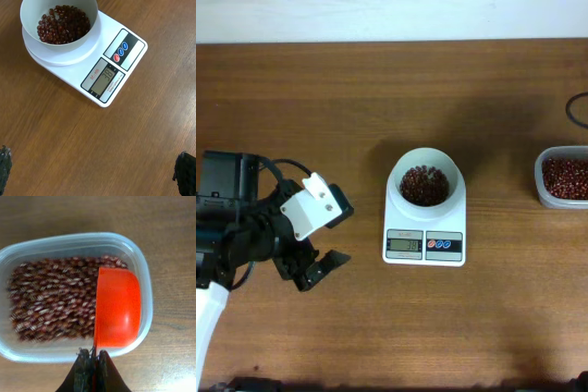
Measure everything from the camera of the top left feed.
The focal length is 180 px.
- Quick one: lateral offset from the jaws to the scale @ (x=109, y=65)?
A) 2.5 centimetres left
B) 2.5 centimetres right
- B
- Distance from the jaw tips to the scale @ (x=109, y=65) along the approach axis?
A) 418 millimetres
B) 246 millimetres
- B
